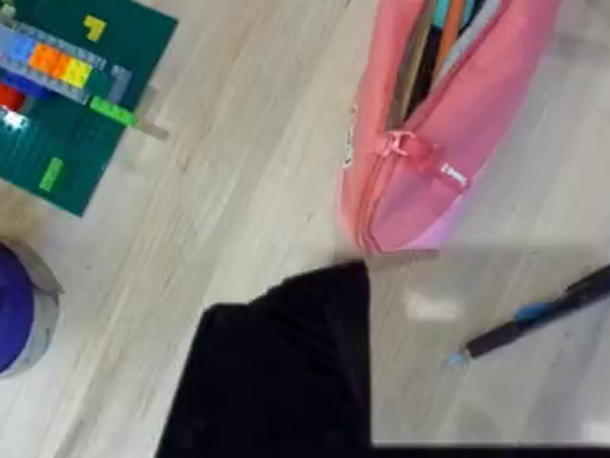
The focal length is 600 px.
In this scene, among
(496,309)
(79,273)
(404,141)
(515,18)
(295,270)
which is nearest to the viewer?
(404,141)

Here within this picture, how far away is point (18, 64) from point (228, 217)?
16.5 cm

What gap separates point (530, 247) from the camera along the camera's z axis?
37.6 cm

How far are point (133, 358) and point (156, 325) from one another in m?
0.028

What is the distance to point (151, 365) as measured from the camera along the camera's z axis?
426 mm

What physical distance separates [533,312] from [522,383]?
45mm

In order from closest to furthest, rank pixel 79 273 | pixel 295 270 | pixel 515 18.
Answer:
1. pixel 515 18
2. pixel 295 270
3. pixel 79 273

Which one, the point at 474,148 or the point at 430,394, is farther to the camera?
the point at 430,394

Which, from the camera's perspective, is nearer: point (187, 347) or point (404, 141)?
point (404, 141)

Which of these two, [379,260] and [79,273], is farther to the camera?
[79,273]

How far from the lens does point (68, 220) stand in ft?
1.494

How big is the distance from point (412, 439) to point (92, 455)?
22.1 centimetres

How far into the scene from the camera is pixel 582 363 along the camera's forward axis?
0.360 metres

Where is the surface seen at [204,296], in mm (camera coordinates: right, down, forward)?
(-69, 47, 424)

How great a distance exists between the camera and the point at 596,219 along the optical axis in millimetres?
369

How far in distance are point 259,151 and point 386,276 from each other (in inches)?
4.95

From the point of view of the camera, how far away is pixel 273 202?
42.1 cm

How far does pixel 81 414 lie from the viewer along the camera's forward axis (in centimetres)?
43.4

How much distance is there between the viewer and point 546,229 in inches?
14.78

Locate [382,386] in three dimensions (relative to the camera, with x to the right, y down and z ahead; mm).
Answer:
(51, 103, 387)

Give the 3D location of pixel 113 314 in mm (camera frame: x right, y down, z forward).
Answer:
(-134, 60, 438)

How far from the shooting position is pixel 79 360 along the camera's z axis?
43.9 cm

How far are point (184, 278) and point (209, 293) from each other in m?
0.021
